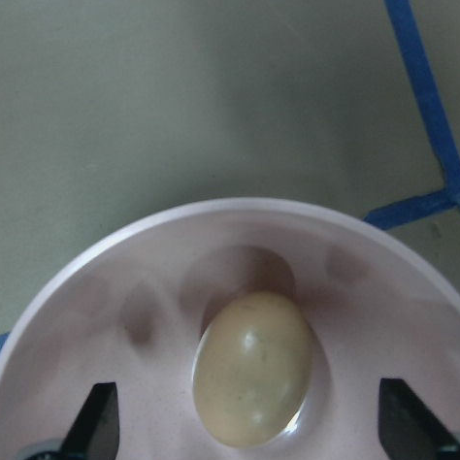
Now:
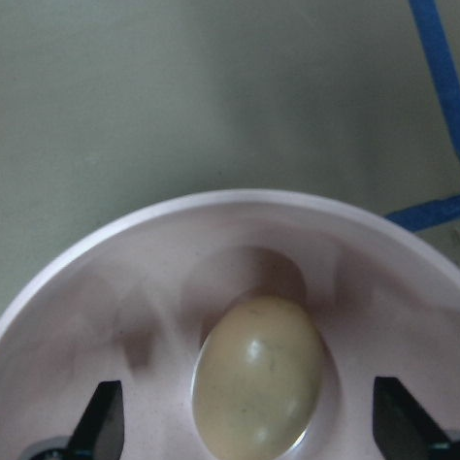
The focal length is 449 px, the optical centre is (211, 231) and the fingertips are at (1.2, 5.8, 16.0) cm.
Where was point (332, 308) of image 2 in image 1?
[320, 299]
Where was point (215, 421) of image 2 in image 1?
[214, 408]
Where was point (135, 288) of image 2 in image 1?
[138, 287]
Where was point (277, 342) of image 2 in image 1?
[268, 334]
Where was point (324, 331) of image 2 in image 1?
[313, 321]
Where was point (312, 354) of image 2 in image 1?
[302, 343]
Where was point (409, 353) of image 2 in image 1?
[390, 338]
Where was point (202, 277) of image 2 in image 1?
[200, 274]
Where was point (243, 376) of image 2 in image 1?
[237, 366]
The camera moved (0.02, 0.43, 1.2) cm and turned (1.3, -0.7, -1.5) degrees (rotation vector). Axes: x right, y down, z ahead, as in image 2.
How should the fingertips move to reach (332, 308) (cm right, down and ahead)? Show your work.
Match in image 1: (320, 299)
Lens distortion: small
Corrected for the turn = (320, 299) rotated by (-1.3, 0.7, 1.5) degrees = (324, 313)
Shift in x = 324 - 332 = -8 px, too small to triangulate
Depth by eye ≈ 16.5 cm
Right of the camera = (x - centre x) · depth / focal length = (332 - 211) · 16.5 / 449 = 4.4 cm
Down from the camera = (y - centre y) · depth / focal length = (308 - 231) · 16.5 / 449 = 2.8 cm
From the fingertips = (right, down, depth) - fingertips = (4.4, 2.8, 16.5) - (1.2, 5.8, 16.0) = (3.2, -3.0, 0.5) cm
Between the fingers? no
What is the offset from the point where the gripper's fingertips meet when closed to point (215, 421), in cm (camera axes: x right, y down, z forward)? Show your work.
Match in image 1: (214, 408)
Lens distortion: small
Corrected for the turn = (214, 408) rotated by (-1.3, 0.7, 1.5) degrees = (215, 420)
Shift in y = 420 - 421 = -1 px, too small to triangulate
Depth by eye ≈ 14.5 cm
Right of the camera = (x - centre x) · depth / focal length = (215 - 211) · 14.5 / 449 = 0.1 cm
Down from the camera = (y - centre y) · depth / focal length = (421 - 231) · 14.5 / 449 = 6.1 cm
From the fingertips = (right, down, depth) - fingertips = (0.1, 6.1, 14.5) - (1.2, 5.8, 16.0) = (-1.1, 0.3, -1.5) cm
Between the fingers? yes
